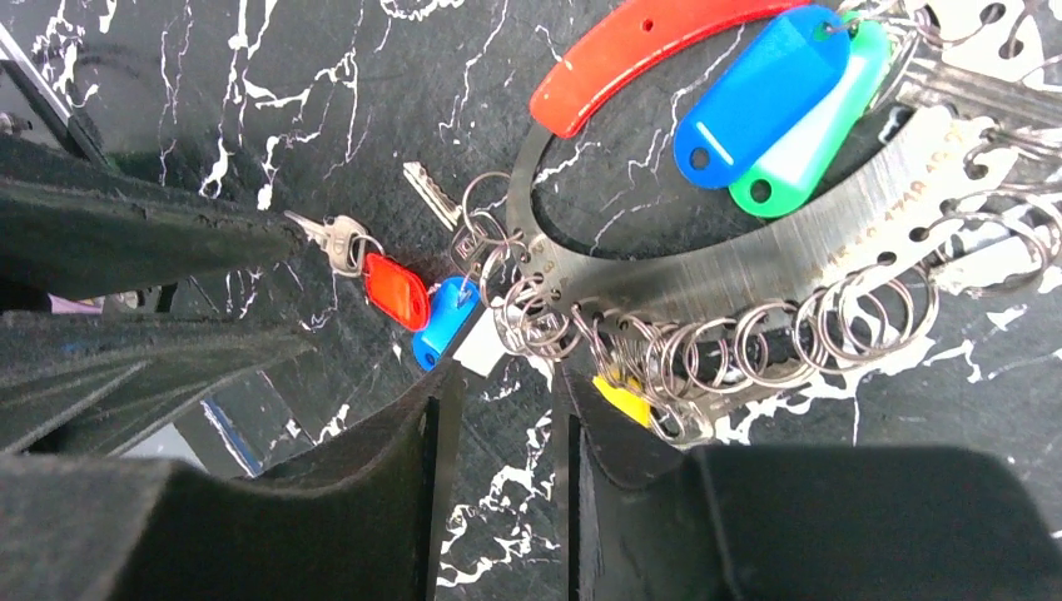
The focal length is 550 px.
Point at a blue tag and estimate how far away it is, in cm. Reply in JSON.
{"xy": [787, 69], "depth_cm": 12.3}
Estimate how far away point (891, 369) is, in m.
0.14
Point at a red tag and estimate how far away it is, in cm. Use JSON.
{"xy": [396, 291], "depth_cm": 20.8}
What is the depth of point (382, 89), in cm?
19.7
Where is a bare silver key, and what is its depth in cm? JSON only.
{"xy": [443, 207], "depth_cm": 19.5}
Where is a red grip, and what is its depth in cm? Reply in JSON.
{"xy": [650, 28], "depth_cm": 14.0}
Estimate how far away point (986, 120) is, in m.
0.12
